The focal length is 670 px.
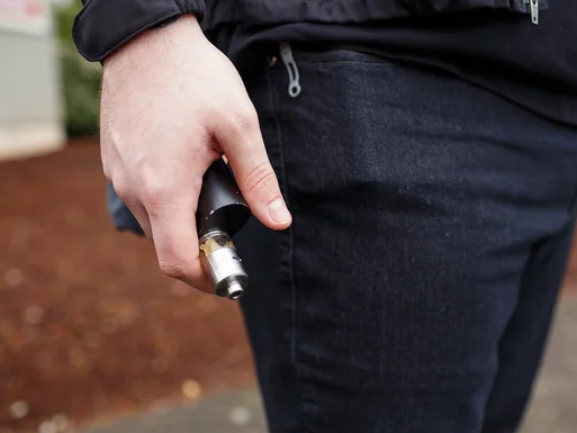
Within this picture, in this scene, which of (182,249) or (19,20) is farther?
(19,20)

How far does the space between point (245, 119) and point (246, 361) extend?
227 centimetres

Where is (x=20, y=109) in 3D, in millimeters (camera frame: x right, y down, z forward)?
(-3186, -1272, 8004)

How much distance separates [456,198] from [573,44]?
282 millimetres

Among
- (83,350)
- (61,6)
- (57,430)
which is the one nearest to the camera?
(57,430)

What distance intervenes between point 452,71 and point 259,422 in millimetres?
1767

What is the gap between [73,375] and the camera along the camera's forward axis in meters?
2.69

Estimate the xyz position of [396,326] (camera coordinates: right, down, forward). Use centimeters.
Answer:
(14, 15, 89)

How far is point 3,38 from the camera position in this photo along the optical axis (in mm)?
7679

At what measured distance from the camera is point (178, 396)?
8.35 ft

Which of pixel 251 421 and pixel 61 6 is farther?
pixel 61 6

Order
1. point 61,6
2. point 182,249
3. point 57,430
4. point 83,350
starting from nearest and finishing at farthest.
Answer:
point 182,249, point 57,430, point 83,350, point 61,6

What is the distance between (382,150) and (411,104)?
0.08 meters

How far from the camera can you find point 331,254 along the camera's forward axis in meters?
0.89

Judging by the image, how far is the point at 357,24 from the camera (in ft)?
2.84

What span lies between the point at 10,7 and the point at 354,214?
26.1ft

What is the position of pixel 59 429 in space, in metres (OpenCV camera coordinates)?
(-0.79, 0.73, 2.31)

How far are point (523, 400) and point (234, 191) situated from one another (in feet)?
2.48

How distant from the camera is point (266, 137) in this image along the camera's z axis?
91 cm

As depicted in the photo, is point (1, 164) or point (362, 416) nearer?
point (362, 416)

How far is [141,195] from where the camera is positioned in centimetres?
70

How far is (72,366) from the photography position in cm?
276

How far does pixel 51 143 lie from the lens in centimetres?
873
